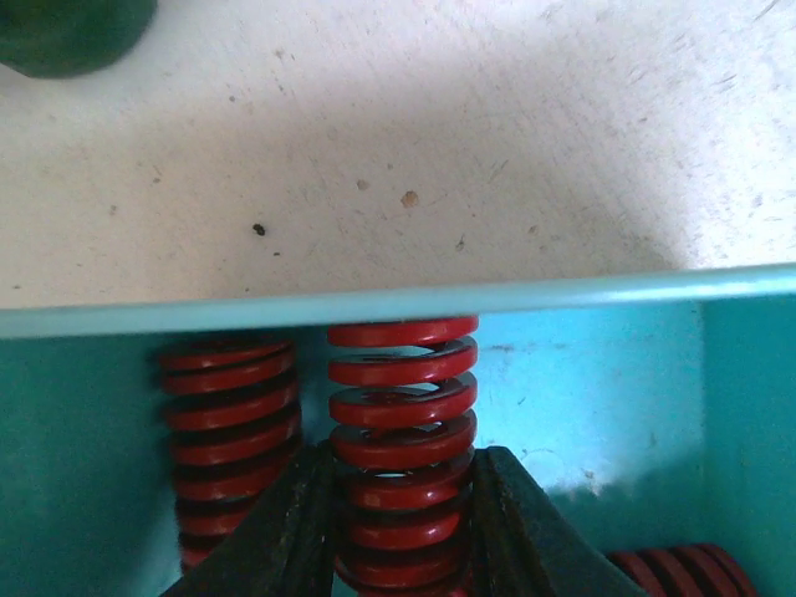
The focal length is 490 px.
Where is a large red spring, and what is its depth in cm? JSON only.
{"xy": [404, 435], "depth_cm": 8.7}
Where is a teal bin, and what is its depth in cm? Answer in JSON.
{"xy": [639, 392], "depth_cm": 12.1}
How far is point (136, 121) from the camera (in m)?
0.120
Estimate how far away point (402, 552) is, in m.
0.085
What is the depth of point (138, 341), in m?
0.097
